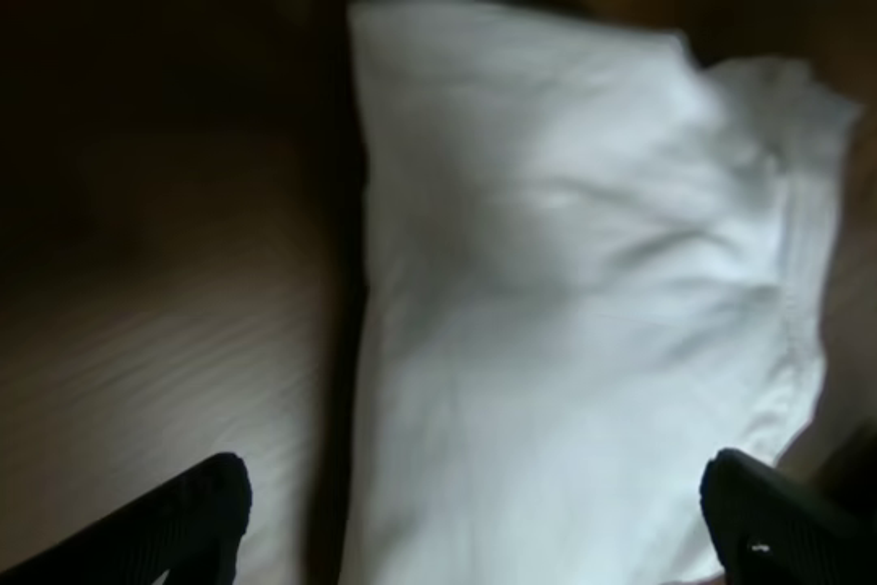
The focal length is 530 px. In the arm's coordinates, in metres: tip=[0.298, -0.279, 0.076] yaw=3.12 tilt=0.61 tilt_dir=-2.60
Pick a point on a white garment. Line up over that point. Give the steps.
White garment: at (601, 197)
Where the gripper would land: (340, 365)
Offset right in the image ≈ 0.090 m
Offset up in the image ≈ 0.054 m
Image right, in the arm's axes = (cos(yaw), sin(yaw)) = (cos(3.12), sin(3.12)) = (-1.000, 0.022)
Image up, in the arm's axes = (-sin(yaw), cos(yaw)) = (-0.022, -1.000)
Move = offset right × image right + offset up × image up = 0.090 × (-1.000, 0.022) + 0.054 × (-0.022, -1.000) = (-0.091, -0.052) m
Target = tip + move = (0.298, -0.279) + (-0.091, -0.052) = (0.207, -0.331) m
Distance to move = √((-0.091)² + (-0.052)²) = 0.105 m
Lined up before moving (within 0.02 m)? 0.105 ≥ 0.02, so no
